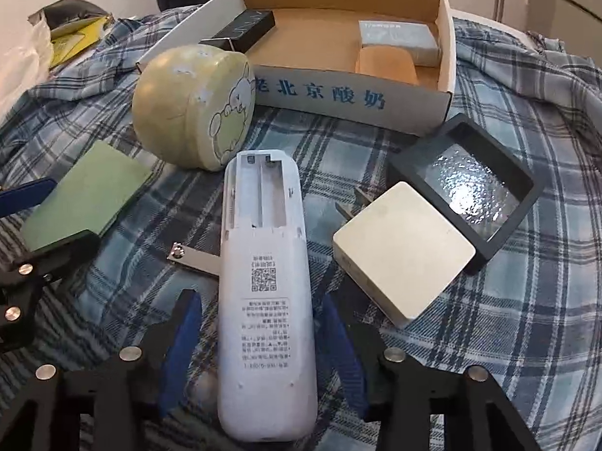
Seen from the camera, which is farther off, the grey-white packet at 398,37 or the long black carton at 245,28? The long black carton.
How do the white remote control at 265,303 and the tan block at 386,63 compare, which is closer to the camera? The white remote control.
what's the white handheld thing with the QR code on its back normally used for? controlling an appliance remotely
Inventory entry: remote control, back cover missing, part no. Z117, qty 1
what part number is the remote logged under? The remote is logged under part number Z117.
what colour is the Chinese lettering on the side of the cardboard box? The lettering is blue.
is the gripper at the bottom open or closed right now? open
